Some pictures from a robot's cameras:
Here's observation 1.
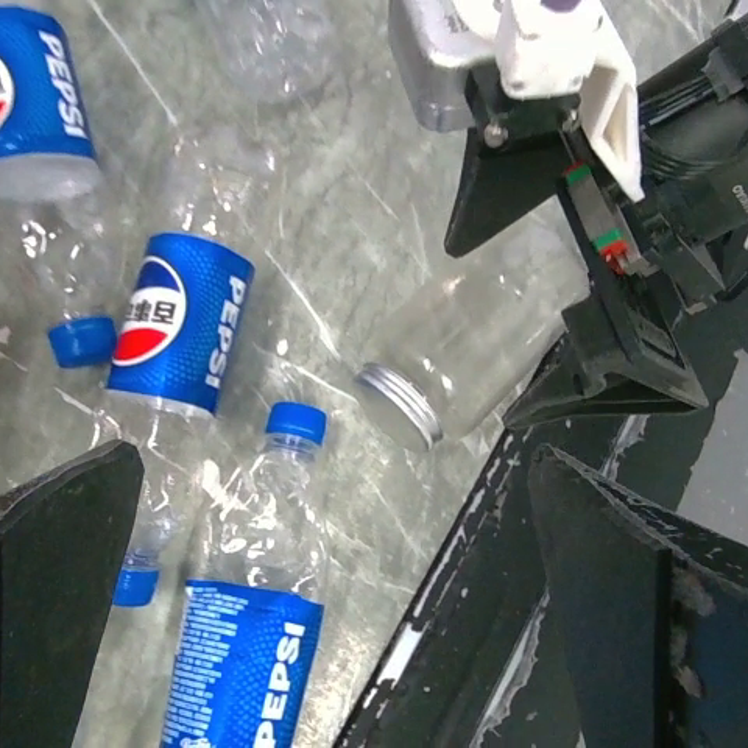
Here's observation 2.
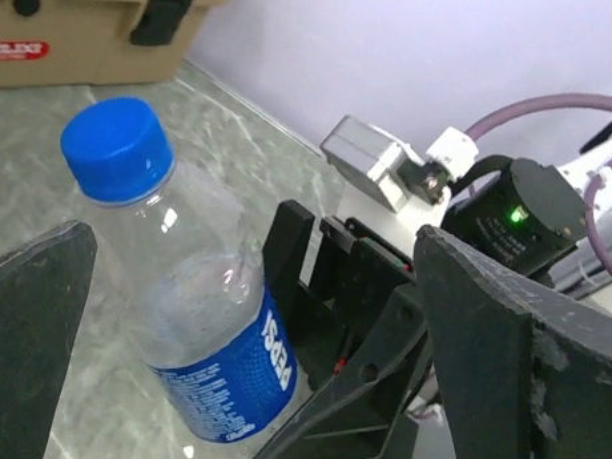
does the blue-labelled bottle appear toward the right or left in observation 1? left
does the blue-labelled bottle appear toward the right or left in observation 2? left
